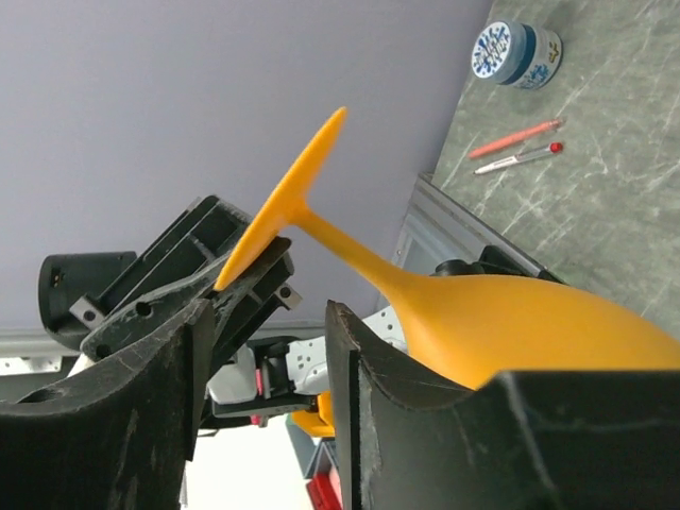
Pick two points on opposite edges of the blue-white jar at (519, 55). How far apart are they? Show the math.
Physical size ~ 9.1 cm
Endpoints: (475, 44), (559, 65)
Size in pixels = sqrt((559 - 475)**2 + (65 - 44)**2) = 87 px
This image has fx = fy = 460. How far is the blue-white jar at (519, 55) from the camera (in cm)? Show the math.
Depth = focal length * physical size / size in pixels = 460 * 9.1 / 87 = 48.1 cm
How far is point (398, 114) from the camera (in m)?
0.671
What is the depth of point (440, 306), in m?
0.156
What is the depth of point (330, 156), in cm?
67.8
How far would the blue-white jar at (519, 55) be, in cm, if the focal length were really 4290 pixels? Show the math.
Depth = focal length * physical size / size in pixels = 4290 * 9.1 / 87 = 448.7 cm
